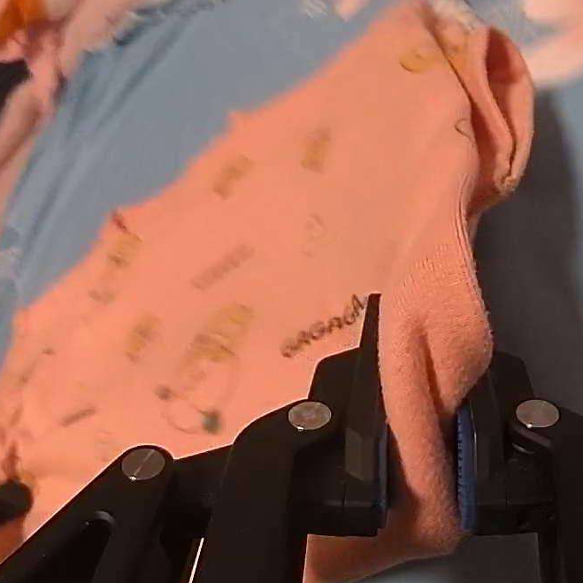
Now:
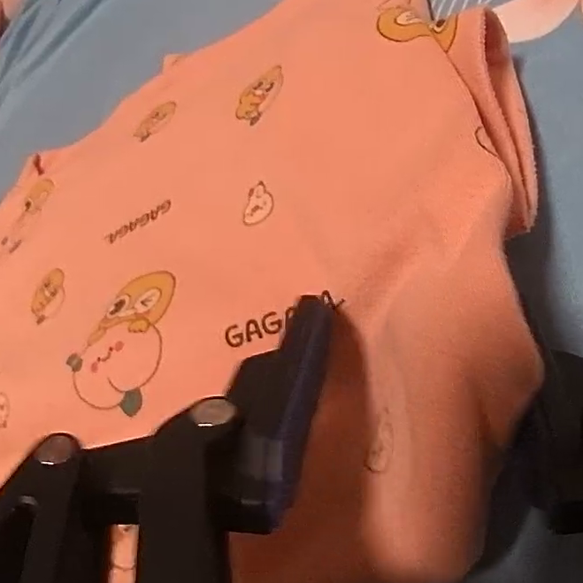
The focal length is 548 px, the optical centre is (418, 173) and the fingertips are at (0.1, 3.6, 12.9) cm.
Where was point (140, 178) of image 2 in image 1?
[220, 228]
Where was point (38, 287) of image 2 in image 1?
[132, 332]
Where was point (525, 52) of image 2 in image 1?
[564, 93]
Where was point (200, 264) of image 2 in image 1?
[277, 297]
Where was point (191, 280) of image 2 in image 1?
[268, 312]
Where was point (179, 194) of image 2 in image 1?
[259, 240]
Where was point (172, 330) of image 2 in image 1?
[251, 355]
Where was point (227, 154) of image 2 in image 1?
[300, 201]
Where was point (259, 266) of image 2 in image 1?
[333, 300]
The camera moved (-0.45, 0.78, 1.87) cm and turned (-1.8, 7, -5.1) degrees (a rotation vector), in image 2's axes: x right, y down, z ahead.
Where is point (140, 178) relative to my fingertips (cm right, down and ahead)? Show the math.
Same point in image 1: (220, 228)
Lens distortion: too large to triangulate
Depth ~ 19.5 cm
Right of the camera ~ -10.9 cm
Down from the camera ~ 0.2 cm
Offset = (right, down, depth) - fingertips = (-10.9, 0.2, 19.5) - (0.1, 3.6, 12.9) = (-11.0, -3.4, 6.6) cm
Between the fingers? no
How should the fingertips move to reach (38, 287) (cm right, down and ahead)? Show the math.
Same point in image 1: (132, 332)
Lens distortion: too large to triangulate
Depth ~ 18.5 cm
Right of the camera ~ -15.9 cm
Down from the camera ~ 4.7 cm
Offset = (right, down, depth) - fingertips = (-15.9, 4.7, 18.5) - (0.1, 3.6, 12.9) = (-16.0, 1.1, 5.6) cm
Between the fingers? no
